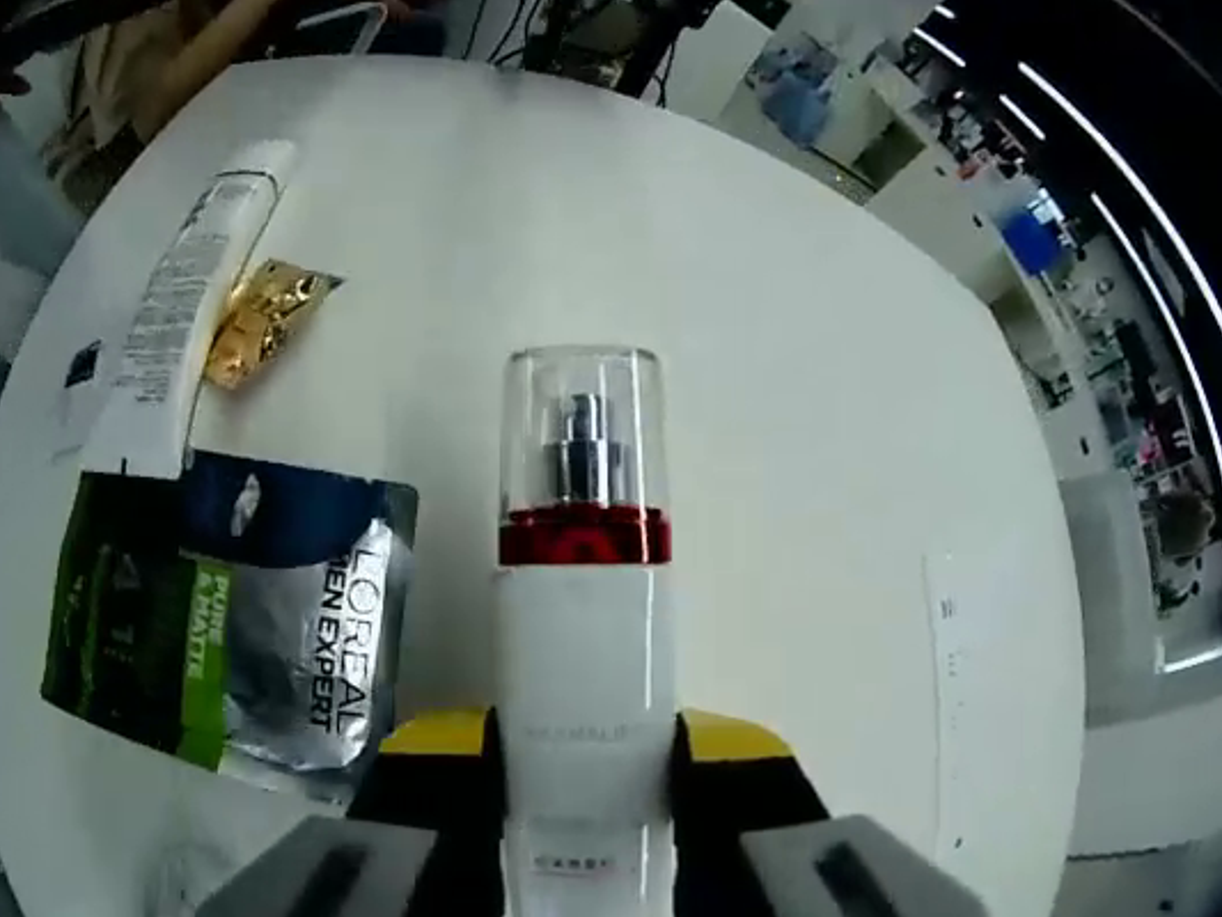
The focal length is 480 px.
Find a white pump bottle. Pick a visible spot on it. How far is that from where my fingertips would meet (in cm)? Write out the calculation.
Where the fingertips would meet: at (632, 696), depth ≈ 12.8 cm
White pump bottle: at (581, 638), depth ≈ 9.2 cm
Forward = object depth - fingertip depth = 9.2 - 12.8 = -3.6 cm
Right of the fingertips ≈ -1.4 cm
Down from the fingertips ≈ -2.8 cm
Total distance = √(forward² + right² + down²) = √((-3.6)² + (-1.4)² + (-2.8)²) = 4.8 cm
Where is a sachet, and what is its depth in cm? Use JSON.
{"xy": [232, 615], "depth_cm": 12.8}
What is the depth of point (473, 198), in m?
0.23
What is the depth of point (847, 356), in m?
0.31
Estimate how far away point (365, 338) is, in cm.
18.1
